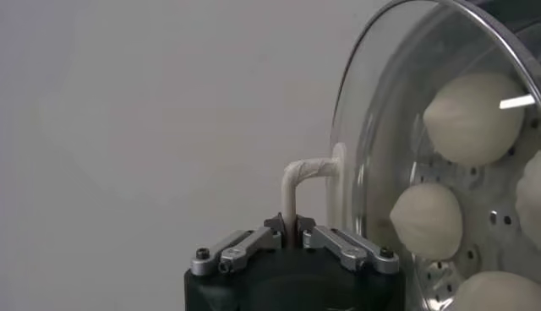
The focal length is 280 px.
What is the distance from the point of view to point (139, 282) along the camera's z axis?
511mm

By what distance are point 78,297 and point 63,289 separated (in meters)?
0.028

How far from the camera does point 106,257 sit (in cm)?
50.5

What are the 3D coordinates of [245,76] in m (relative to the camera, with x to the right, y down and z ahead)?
(-0.050, -0.153, 0.531)

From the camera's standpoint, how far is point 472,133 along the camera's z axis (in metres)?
0.214

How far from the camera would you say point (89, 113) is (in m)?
0.501

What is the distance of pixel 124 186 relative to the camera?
1.667ft

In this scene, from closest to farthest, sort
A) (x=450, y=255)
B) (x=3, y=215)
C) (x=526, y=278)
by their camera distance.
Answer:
(x=526, y=278) → (x=450, y=255) → (x=3, y=215)

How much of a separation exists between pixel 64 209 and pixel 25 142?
0.135 metres

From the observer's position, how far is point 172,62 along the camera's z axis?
522 mm

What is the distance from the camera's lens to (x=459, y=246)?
256 millimetres

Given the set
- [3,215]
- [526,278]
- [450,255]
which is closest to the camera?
[526,278]

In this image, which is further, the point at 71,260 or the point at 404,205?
the point at 71,260

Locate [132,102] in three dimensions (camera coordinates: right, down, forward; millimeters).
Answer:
(-258, -100, 511)

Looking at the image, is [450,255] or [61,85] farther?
[61,85]

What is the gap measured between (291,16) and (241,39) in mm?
109

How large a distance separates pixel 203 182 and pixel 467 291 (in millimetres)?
424

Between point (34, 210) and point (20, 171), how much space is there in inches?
2.84

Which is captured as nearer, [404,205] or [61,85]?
[404,205]

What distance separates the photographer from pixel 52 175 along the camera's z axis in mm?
492

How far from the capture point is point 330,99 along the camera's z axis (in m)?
0.534

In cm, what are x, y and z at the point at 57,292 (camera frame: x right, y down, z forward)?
(-38.4, 24.4, 49.4)

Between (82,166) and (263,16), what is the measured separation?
17.32 inches
